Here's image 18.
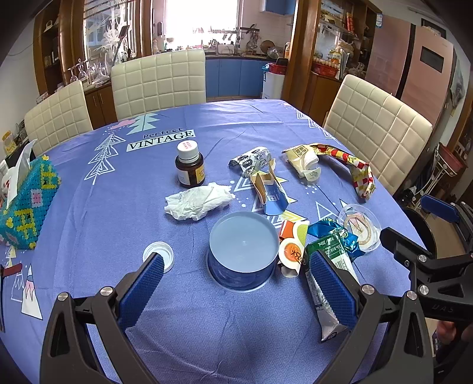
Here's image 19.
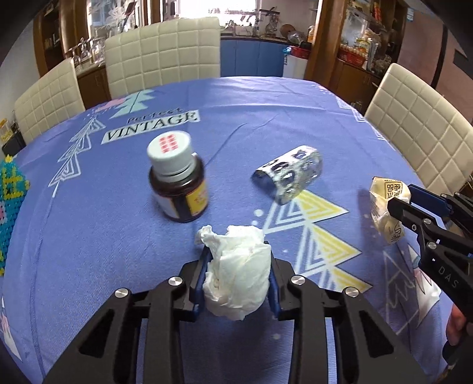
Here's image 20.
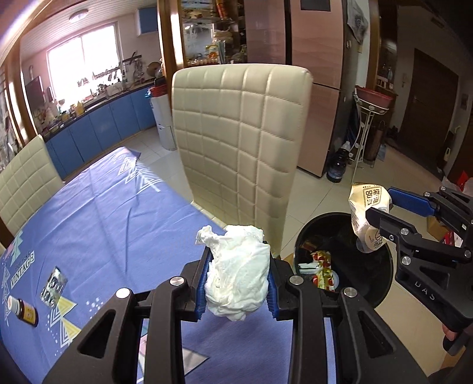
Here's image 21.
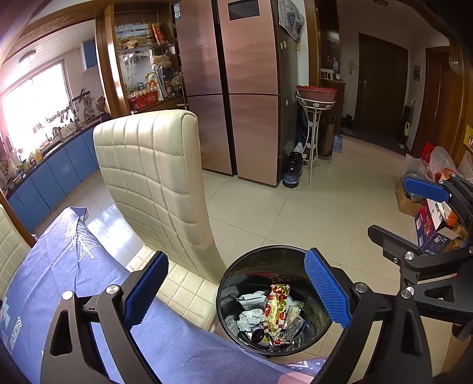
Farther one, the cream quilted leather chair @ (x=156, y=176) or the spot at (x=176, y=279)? the spot at (x=176, y=279)
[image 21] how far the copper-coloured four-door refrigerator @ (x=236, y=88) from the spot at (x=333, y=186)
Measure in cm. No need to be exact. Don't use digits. one hundred nineteen centimetres
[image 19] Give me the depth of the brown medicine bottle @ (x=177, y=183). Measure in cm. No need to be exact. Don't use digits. twelve centimetres
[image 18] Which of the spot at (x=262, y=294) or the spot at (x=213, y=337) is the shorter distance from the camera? the spot at (x=213, y=337)
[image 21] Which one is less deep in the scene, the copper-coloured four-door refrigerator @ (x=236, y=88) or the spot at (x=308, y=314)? the spot at (x=308, y=314)
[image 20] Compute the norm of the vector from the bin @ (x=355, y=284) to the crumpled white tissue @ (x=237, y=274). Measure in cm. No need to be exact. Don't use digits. forty-seven centimetres
